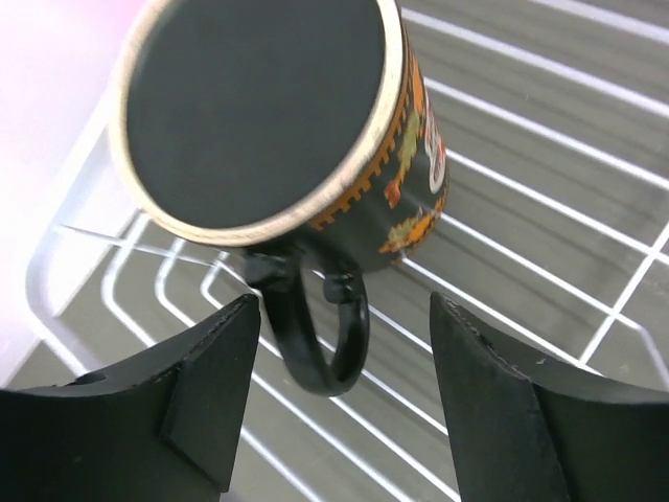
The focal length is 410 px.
### Quick check: the dish rack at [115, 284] or the mug, which is closer to the claw? Answer in a sentence.
Comparing distances from the fingertips to the dish rack and to the mug, the shorter one belongs to the mug.

